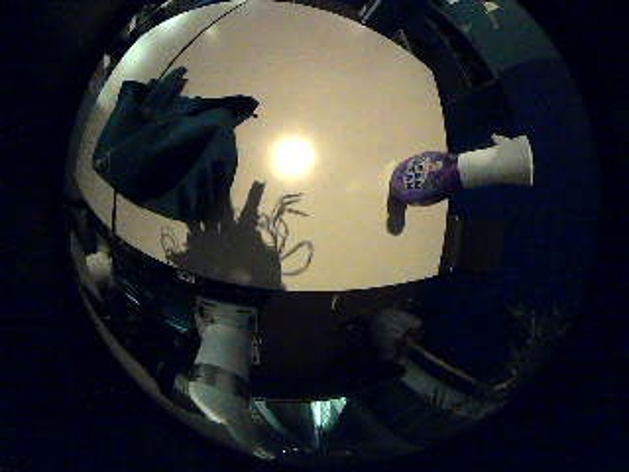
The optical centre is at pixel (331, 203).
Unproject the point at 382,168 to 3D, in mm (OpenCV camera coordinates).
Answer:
(99, -61, 288)

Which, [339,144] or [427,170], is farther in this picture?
[339,144]

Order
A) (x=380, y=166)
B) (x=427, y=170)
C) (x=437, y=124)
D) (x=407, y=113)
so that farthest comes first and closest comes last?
1. (x=437, y=124)
2. (x=407, y=113)
3. (x=380, y=166)
4. (x=427, y=170)

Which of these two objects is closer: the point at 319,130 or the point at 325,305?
the point at 319,130

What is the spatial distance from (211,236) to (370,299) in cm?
156.1

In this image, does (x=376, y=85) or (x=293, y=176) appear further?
(x=376, y=85)

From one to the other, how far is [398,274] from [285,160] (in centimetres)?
32.5

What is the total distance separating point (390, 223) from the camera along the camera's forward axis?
0.287 m

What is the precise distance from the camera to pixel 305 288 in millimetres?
221

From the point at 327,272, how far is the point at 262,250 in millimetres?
113

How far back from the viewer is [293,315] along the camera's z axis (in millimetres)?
1002

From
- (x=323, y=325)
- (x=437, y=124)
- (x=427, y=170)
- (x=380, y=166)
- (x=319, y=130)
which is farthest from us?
(x=323, y=325)

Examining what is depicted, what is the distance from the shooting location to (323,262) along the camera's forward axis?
0.234 m

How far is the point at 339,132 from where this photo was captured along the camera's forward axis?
25.9 cm

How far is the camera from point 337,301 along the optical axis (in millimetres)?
1142

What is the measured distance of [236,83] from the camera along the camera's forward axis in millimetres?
194

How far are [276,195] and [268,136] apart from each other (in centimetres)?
9.7

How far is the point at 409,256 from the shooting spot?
0.303 m

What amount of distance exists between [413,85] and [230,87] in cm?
51.2

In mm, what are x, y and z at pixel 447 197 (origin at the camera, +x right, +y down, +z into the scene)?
(176, 0, 191)

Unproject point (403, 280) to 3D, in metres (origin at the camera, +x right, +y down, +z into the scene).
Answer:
(0.165, 0.192, 0.295)

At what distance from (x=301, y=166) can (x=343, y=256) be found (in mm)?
169

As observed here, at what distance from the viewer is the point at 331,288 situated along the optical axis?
0.236m
